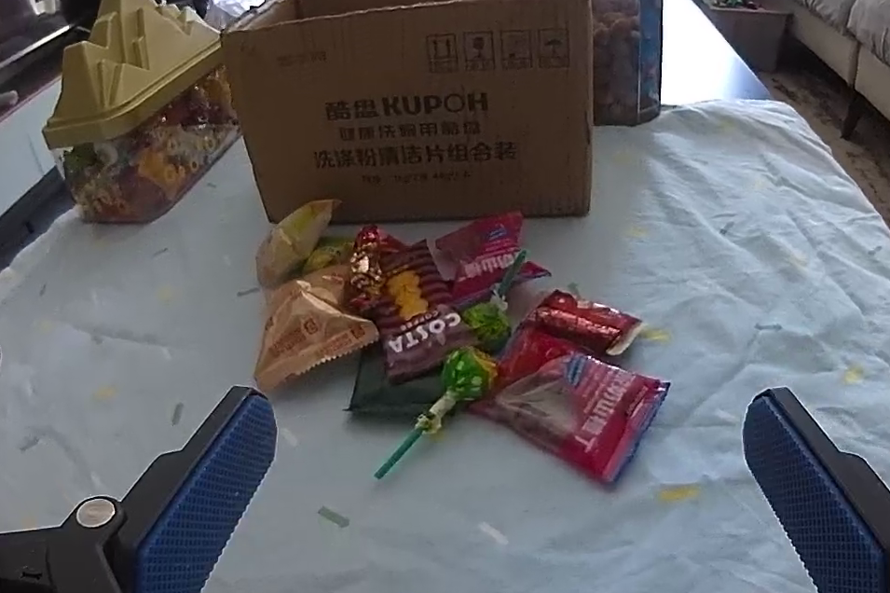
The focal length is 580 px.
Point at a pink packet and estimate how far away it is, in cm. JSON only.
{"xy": [486, 255], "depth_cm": 30.9}
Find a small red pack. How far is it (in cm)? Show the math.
Location: (584, 321)
Opposite edges: (537, 305), (632, 342)
Span in pixels = √((632 − 537)² + (342 − 305)²) = 102 px
Physical span ≈ 5.1 cm
Depth = focal length × physical span / span in pixels = 580 × 5.1 / 102 = 29.0 cm
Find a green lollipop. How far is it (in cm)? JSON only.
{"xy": [468, 374], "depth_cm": 24.6}
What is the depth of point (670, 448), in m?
0.228
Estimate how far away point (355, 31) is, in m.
0.307
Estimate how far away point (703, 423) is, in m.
0.237
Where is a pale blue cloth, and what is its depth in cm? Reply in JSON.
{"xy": [735, 285], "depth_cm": 31.2}
